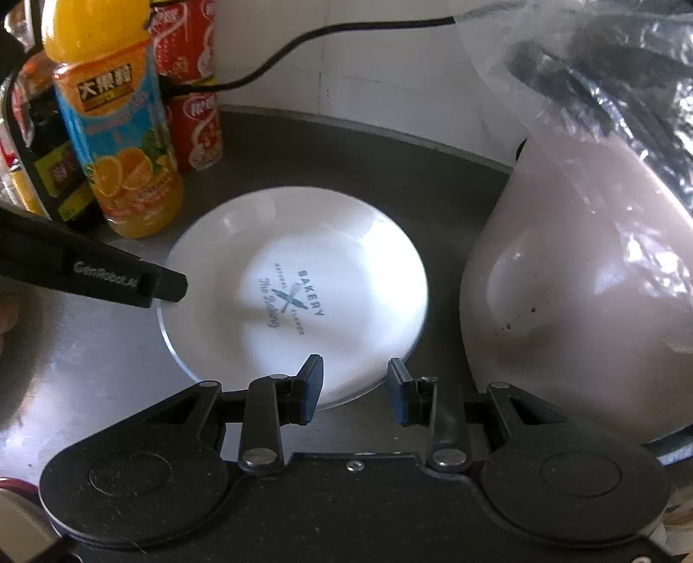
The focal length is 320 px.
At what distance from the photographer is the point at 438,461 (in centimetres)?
5.5

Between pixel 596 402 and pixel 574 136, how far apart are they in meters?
0.099

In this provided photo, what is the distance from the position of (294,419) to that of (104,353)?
18.7 cm

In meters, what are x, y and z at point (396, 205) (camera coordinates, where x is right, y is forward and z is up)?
(0.038, 0.296, 0.079)

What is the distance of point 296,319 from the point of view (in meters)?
0.214

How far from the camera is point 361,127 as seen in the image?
29.9 centimetres

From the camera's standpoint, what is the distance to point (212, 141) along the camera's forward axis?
291 mm

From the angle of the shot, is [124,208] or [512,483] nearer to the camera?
[512,483]

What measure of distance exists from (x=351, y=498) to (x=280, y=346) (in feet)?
0.533

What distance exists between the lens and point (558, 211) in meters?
0.109

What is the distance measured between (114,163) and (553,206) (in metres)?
0.273

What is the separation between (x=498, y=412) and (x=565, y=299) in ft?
0.214

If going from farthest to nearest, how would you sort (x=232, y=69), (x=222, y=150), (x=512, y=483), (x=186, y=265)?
1. (x=222, y=150)
2. (x=232, y=69)
3. (x=186, y=265)
4. (x=512, y=483)

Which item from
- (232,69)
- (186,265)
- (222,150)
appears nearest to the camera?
(186,265)

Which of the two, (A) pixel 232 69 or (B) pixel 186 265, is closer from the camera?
(B) pixel 186 265

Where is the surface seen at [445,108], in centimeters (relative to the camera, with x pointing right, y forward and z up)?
(8.6, 26.5, 17.2)

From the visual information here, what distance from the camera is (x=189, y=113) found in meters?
0.247

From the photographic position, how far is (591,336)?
0.096m

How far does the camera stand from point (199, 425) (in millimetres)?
63

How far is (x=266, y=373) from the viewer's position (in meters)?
0.188

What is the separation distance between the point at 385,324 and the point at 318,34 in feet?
0.664

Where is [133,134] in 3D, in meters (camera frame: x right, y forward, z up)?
(-0.160, 0.170, 0.111)
